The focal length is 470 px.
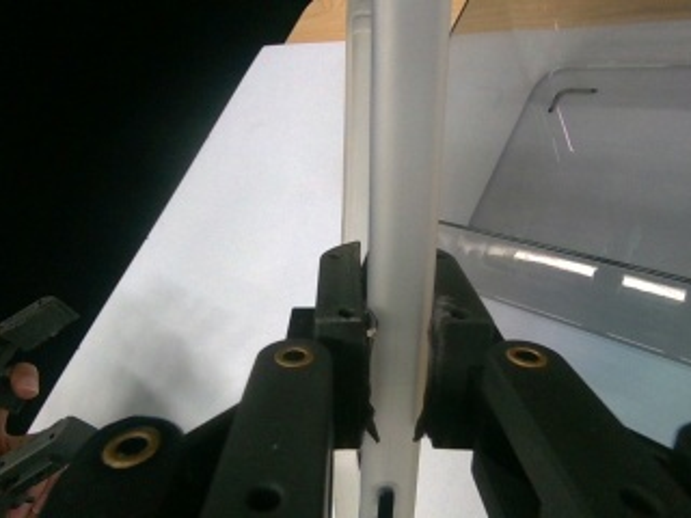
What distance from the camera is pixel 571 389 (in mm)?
65

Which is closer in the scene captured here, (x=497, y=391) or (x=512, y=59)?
(x=497, y=391)

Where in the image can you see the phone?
(402, 162)

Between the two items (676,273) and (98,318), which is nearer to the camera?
(676,273)

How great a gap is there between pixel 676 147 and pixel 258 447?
0.930ft

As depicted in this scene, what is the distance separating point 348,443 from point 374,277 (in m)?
0.030

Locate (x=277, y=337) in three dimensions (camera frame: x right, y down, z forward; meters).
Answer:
(-0.049, 0.056, 0.335)

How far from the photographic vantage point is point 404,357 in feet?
0.268

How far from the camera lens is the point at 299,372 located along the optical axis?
6.9 cm

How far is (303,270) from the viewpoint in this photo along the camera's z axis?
35.0 cm

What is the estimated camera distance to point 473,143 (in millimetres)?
320

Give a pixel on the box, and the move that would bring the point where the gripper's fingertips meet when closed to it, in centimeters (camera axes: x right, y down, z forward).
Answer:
[633,184], offset (14.9, -4.7, 14.3)

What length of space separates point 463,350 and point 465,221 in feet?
0.753

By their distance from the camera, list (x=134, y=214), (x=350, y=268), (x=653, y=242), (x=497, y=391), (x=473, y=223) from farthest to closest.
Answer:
(x=134, y=214), (x=473, y=223), (x=653, y=242), (x=350, y=268), (x=497, y=391)

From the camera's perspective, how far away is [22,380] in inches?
11.99

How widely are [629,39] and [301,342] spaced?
1.057 feet

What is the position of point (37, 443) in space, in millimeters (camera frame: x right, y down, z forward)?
(-152, 91, 227)

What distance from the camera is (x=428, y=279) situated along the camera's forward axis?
0.259 feet

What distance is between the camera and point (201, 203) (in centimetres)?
45.6
